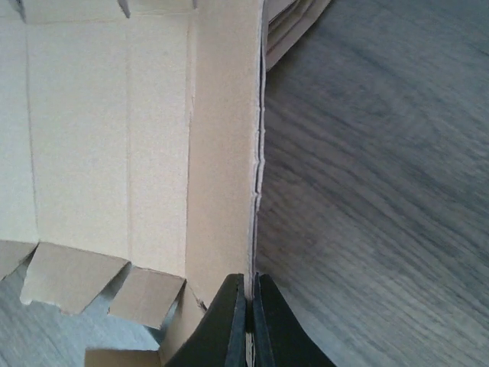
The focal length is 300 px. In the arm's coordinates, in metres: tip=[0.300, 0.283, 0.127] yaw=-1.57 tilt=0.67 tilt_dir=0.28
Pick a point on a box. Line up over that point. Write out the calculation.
Box: pixel (131, 101)
Going straight down, the gripper lands at: (282, 266)
Gap right in the image ≈ -0.097 m
Gap up in the image ≈ 0.110 m
Image right, in the arm's axes = (cos(yaw), sin(yaw)) = (cos(-1.57), sin(-1.57)) = (0.001, -1.000)
Image up, in the arm's axes = (-sin(yaw), cos(yaw)) = (1.000, 0.001)
Move = gap right × image right + gap up × image up = -0.097 × (0.001, -1.000) + 0.110 × (1.000, 0.001) = (0.110, 0.097) m
Goal = tip + move = (0.300, 0.283) + (0.110, 0.097) = (0.410, 0.380) m
Length of the move = √(0.110² + 0.097²) = 0.147 m
Lined up before the move (within 0.02 m)? 0.147 ≥ 0.02, so no
